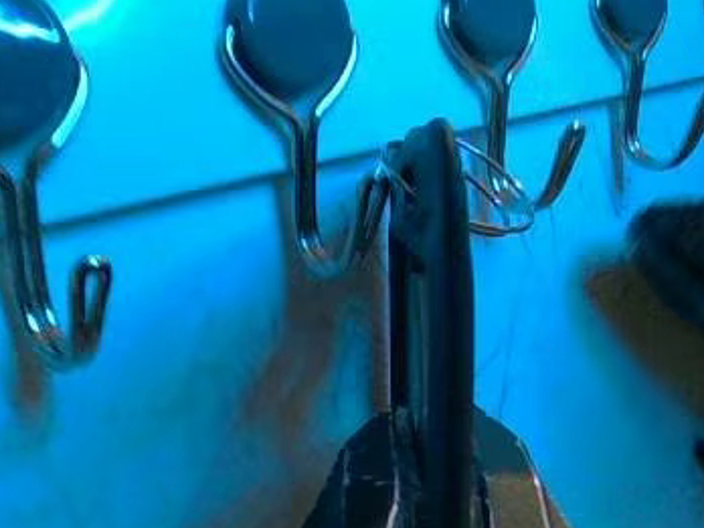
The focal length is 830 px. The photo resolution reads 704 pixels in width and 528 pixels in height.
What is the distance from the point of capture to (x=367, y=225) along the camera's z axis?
0.406 feet

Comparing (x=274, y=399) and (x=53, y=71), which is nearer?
(x=53, y=71)

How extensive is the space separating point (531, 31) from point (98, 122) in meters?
0.08

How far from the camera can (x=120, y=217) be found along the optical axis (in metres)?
0.10

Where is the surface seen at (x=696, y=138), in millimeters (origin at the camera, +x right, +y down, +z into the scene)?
(75, -27, 185)

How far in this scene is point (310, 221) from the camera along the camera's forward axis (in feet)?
0.39

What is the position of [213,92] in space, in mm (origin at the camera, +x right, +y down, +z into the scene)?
(-18, -22, 108)

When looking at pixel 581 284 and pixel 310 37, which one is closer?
pixel 310 37

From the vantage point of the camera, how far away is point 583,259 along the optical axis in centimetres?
16.1

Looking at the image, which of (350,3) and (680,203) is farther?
(680,203)

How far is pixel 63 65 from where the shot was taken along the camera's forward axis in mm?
93

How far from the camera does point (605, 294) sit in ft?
0.55

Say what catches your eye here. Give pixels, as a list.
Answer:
- silver ring (478, 185)

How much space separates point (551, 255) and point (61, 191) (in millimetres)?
92

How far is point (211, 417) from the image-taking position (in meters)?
0.11

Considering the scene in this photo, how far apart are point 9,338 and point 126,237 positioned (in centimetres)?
1.9

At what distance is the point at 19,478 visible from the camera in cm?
9.5
